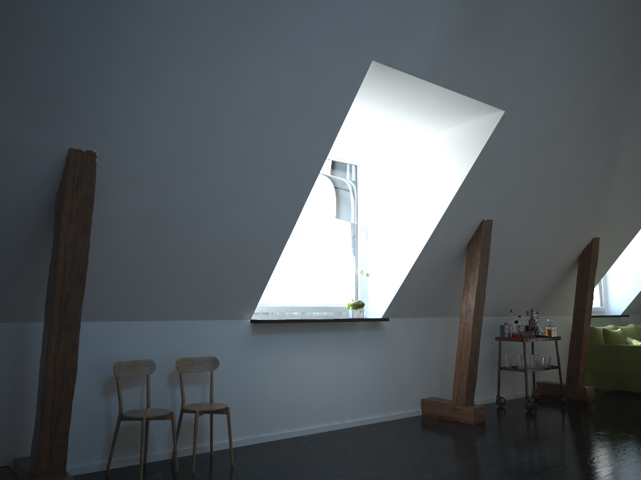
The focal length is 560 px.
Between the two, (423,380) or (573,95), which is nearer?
(573,95)

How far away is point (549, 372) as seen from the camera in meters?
6.99

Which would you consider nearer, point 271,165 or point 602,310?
point 271,165

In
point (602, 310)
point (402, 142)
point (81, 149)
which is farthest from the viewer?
point (602, 310)

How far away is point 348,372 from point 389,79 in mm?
2567

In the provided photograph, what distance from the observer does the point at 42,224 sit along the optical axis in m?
3.07

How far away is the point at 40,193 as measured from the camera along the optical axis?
2.96m

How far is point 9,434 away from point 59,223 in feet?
4.51

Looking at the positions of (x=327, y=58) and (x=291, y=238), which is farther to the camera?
(x=291, y=238)

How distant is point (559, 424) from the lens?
501 centimetres

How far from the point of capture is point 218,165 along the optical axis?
133 inches

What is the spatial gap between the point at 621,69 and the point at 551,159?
921mm

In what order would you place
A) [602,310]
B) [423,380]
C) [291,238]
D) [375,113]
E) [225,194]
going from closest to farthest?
[225,194], [375,113], [423,380], [602,310], [291,238]

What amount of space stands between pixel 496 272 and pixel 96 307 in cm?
397

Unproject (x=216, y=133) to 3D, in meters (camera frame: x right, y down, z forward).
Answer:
(-0.61, -0.63, 3.25)

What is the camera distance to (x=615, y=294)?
846cm

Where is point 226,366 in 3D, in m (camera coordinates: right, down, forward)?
(-0.71, 0.96, 4.20)

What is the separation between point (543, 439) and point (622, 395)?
2923 mm

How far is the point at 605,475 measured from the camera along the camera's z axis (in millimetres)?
3488

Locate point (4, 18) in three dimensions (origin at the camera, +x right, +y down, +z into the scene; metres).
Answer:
(-1.38, -0.97, 2.42)

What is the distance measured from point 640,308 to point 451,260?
512 centimetres

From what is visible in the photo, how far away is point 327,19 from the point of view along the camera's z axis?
316 centimetres

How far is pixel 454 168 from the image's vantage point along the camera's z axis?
4718 mm
